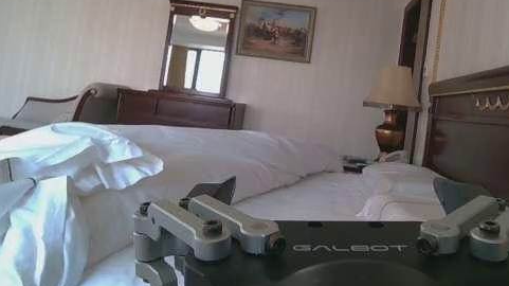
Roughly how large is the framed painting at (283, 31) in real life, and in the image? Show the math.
Physical size ~ 75.9 cm
Edges: (240, 26), (312, 35)
Apparent size = sqrt((312 - 240)**2 + (35 - 26)**2) = 73 px
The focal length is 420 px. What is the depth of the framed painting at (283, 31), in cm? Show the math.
Depth = focal length * physical size / apparent size = 420 * 75.9 / 73 = 436.7 cm
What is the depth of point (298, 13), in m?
4.310
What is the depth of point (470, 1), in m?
2.226
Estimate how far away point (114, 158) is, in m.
0.943
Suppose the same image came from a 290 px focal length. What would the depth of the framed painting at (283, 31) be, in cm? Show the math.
Depth = focal length * physical size / apparent size = 290 * 75.9 / 73 = 301.5 cm
